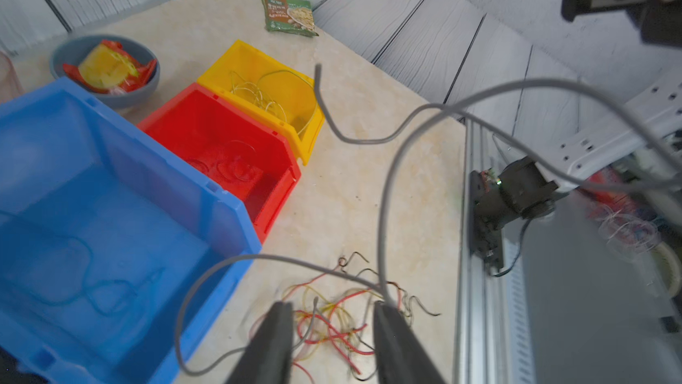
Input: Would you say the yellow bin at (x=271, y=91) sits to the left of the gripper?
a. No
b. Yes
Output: b
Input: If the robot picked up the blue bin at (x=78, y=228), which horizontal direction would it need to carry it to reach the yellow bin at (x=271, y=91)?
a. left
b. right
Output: b
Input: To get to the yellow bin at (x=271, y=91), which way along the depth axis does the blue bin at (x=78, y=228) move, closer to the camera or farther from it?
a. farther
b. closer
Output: a
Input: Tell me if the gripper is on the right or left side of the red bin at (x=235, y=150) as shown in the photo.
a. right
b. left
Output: a
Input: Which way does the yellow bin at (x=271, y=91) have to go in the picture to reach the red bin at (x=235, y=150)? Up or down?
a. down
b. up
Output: a
